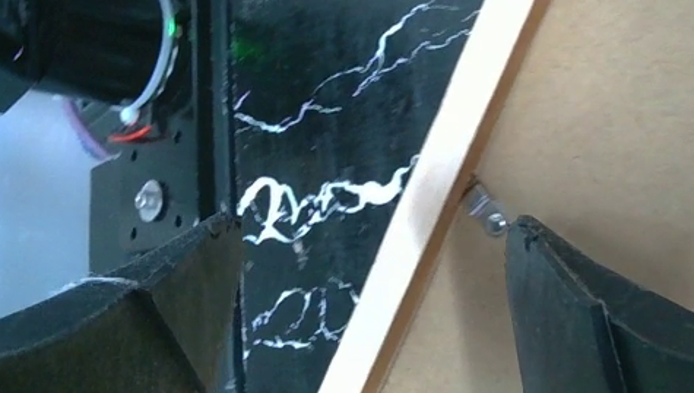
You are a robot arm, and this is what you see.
**Question:** Which one is more distant from the lens: the point at column 184, row 41 or the point at column 31, row 218? Use a full sentence.
**Answer:** Between the point at column 184, row 41 and the point at column 31, row 218, the greater distance from the camera belongs to the point at column 31, row 218.

**Question:** Which one is more distant from the lens: the point at column 28, row 161 or the point at column 348, row 173? Use a full sentence.
**Answer:** Between the point at column 28, row 161 and the point at column 348, row 173, the greater distance from the camera belongs to the point at column 28, row 161.

**Question:** Estimate the camera's range to the point at column 392, row 25. Use a full sentence.
**Answer:** The z-distance from the camera to the point at column 392, row 25 is 0.223 m.

**Question:** please estimate depth for the point at column 380, row 124
Use a full sentence.
**Answer:** Measured from the camera, the point at column 380, row 124 is 0.223 m away.

